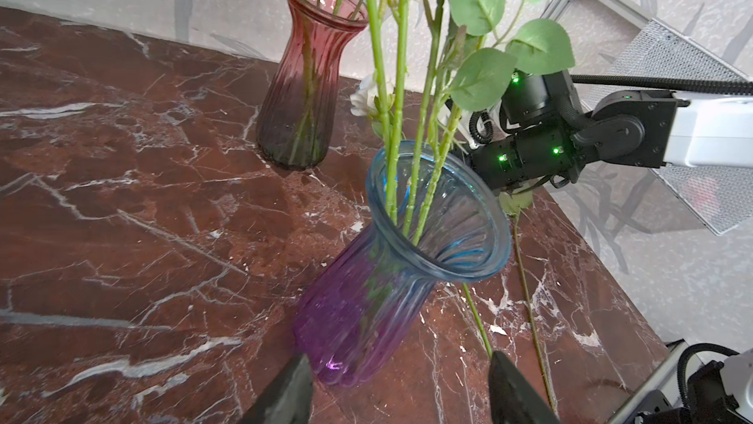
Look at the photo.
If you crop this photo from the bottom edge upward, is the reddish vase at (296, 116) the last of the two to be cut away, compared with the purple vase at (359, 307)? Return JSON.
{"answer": "yes"}

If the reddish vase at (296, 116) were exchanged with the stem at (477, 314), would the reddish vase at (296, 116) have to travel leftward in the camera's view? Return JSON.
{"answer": "no"}

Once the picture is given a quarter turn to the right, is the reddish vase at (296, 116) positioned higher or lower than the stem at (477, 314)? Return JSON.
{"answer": "higher"}

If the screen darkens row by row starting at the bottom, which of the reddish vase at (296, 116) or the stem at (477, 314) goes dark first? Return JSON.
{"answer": "the stem"}

